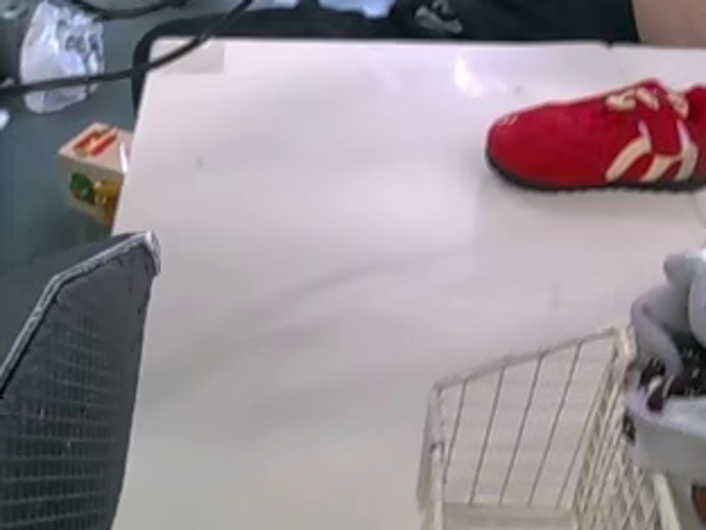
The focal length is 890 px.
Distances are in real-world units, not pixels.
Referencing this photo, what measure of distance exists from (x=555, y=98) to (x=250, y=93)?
0.234 meters

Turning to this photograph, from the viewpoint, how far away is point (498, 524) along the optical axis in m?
0.408

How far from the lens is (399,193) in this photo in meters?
0.583

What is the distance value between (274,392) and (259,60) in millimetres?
333

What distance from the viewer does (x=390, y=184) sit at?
589mm

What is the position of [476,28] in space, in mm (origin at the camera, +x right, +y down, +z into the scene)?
(142, -275, 1007)

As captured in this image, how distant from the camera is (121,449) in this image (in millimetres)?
92

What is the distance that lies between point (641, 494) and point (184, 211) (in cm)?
35.6

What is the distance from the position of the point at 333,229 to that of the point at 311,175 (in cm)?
5.7

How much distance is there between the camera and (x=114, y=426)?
0.089 meters

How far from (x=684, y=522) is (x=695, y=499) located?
11 millimetres

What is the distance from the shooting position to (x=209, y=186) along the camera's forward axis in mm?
579

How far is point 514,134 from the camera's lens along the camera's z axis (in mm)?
583

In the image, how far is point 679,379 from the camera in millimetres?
257

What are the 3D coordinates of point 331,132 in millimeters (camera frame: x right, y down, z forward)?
(-15, -96, 630)

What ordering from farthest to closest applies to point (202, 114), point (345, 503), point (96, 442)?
point (202, 114)
point (345, 503)
point (96, 442)

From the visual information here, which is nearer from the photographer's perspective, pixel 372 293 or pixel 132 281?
pixel 132 281

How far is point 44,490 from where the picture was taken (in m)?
0.073

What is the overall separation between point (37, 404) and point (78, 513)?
0.013m

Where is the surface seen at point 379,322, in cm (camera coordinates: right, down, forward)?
(1.5, 3.1, 49.7)

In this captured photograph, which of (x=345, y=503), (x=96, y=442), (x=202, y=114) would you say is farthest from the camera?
(x=202, y=114)
